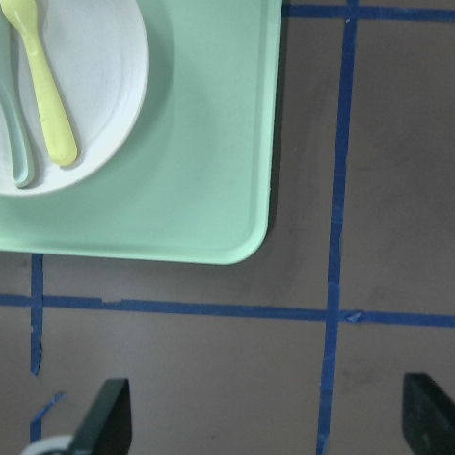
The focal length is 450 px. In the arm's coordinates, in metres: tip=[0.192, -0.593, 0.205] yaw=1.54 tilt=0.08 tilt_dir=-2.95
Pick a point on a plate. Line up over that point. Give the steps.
Plate: pixel (94, 36)
Going straight down, the gripper lands at: (252, 289)
Error right in the picture ≈ -0.117 m
Error up in the picture ≈ 0.201 m
Picture right, in the arm's axes = (cos(yaw), sin(yaw)) = (cos(1.54), sin(1.54)) = (0.031, 1.000)
Picture up, in the arm's axes = (-sin(yaw), cos(yaw)) = (-1.000, 0.031)
Move = error right × picture right + error up × picture up = -0.117 × (0.031, 1.000) + 0.201 × (-1.000, 0.031) = (-0.205, -0.111) m
Target = tip + move = (0.192, -0.593) + (-0.205, -0.111) = (-0.013, -0.704) m
Distance to move = √((-0.205)² + (-0.111)²) = 0.233 m
Lined up already (within 0.02 m)? 0.233 ≥ 0.02, so no
